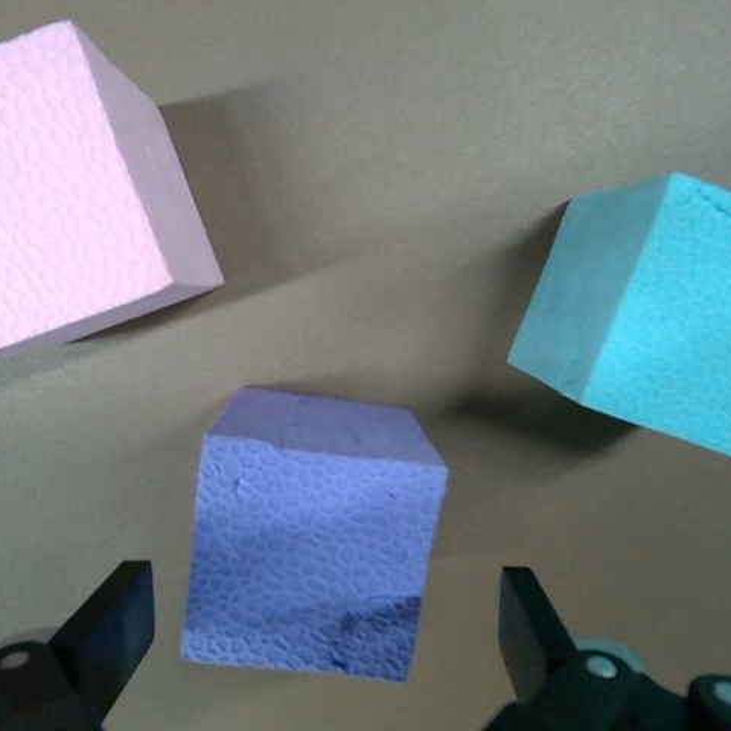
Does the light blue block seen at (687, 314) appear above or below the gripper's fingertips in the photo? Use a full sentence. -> The light blue block seen at (687, 314) appears above the gripper's fingertips in the photo.
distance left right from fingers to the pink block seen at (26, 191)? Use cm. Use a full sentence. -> With respect to the gripper tips, the lateral displacement of the pink block seen at (26, 191) is 6 centimetres to the left.
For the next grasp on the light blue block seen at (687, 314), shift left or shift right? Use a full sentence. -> Aligning the TCP with the light blue block seen at (687, 314) requires a shift to the right.
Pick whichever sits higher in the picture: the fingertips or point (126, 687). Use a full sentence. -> The fingertips are higher in the picture.
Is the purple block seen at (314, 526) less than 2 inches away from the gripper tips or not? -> Yes.
